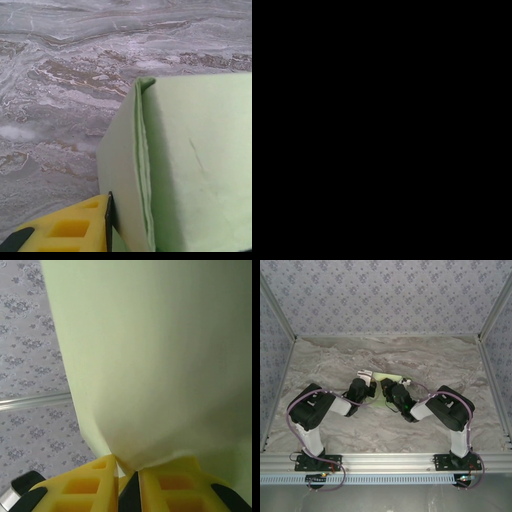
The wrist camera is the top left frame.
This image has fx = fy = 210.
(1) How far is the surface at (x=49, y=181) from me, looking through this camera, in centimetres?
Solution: approximately 14.3 centimetres
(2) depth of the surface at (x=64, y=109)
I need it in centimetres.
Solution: approximately 18.5 centimetres
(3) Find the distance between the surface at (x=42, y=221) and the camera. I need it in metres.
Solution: approximately 0.066 metres
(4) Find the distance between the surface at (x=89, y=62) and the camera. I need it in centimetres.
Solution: approximately 23.1 centimetres
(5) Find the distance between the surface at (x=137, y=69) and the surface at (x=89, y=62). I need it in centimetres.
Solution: approximately 5.2 centimetres
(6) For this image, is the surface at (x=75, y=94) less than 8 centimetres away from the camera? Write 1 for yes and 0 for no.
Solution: 0
